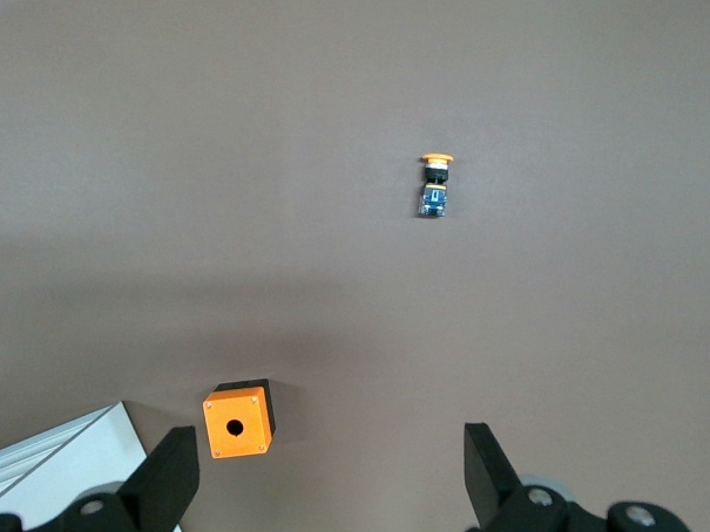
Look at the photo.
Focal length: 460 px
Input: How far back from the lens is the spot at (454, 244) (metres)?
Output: ~0.606 metres
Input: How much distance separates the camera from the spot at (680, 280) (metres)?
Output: ~0.603 metres
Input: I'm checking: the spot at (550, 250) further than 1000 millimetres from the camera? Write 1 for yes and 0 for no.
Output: 0
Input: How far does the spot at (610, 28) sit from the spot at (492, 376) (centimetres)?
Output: ~47.9 centimetres
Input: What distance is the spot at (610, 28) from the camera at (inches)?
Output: ~22.4 inches
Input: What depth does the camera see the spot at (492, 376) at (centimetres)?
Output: ~62.5 centimetres
